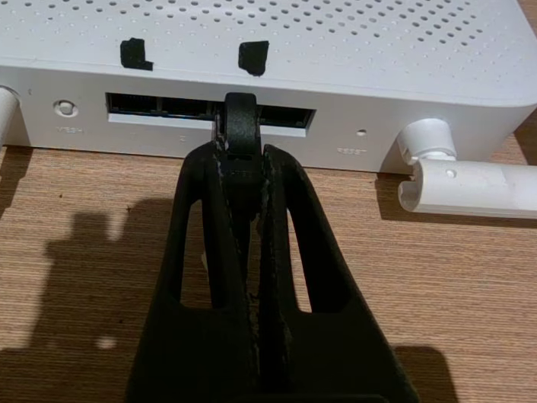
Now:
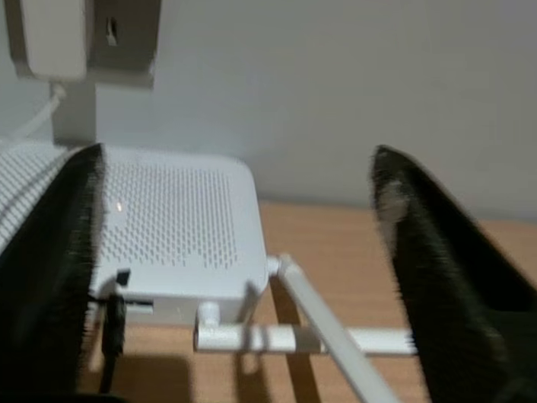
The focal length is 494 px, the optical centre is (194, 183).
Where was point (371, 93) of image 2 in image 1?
out of view
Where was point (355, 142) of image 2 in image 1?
out of view
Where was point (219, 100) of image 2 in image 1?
out of view
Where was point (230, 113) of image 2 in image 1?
out of view
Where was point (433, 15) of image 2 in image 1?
out of view
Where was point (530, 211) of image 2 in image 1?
out of view
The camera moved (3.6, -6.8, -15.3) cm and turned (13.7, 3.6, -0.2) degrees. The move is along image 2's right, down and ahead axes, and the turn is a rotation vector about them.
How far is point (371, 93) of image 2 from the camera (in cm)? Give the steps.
Same point in image 1: out of view, so can't triangulate
Estimated depth: about 32.9 cm
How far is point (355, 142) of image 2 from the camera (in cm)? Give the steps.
Same point in image 1: out of view, so can't triangulate
Estimated depth: about 35.3 cm
